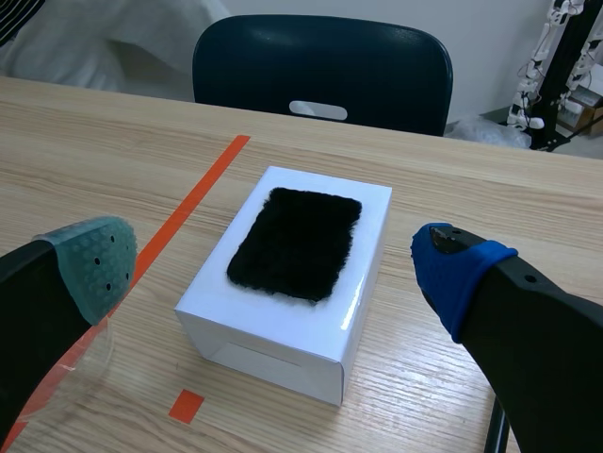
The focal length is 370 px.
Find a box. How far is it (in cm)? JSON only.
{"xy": [296, 344], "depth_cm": 21.3}
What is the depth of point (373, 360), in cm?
28.4
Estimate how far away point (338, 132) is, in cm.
49.4
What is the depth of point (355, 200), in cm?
28.2
